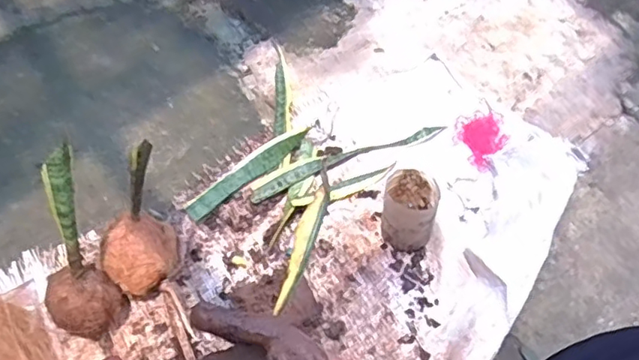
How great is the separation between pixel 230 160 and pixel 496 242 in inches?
15.40

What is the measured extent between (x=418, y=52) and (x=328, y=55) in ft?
0.492

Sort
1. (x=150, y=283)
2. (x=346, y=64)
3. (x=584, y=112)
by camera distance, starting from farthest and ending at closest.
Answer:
1. (x=346, y=64)
2. (x=584, y=112)
3. (x=150, y=283)

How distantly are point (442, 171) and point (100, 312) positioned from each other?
19.14 inches

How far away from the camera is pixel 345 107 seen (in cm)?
87.4

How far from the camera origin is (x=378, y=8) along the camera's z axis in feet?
3.313

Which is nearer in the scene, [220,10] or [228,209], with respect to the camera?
[228,209]

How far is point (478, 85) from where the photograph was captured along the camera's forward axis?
0.880 meters

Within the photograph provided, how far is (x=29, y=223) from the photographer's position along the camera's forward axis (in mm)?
792

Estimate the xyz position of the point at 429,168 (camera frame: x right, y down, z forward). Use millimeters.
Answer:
(158, -17, 811)

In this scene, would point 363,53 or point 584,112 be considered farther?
point 363,53

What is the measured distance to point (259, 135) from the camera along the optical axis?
0.862 m

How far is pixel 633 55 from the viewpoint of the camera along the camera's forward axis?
0.896 meters

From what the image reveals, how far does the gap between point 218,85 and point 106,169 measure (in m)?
0.222

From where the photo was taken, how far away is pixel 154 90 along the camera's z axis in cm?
92.7

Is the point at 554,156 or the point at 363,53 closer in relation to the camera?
the point at 554,156

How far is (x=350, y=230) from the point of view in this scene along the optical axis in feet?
2.527

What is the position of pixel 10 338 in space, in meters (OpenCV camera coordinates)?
(-0.346, 0.177, 0.630)

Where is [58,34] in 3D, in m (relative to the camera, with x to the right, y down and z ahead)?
(-0.462, -0.258, 0.996)

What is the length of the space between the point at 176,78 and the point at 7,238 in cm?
35.4

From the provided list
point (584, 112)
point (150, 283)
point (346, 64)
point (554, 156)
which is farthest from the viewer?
point (346, 64)

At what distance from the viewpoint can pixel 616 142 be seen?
2.706 ft

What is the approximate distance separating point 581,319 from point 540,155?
0.718 ft
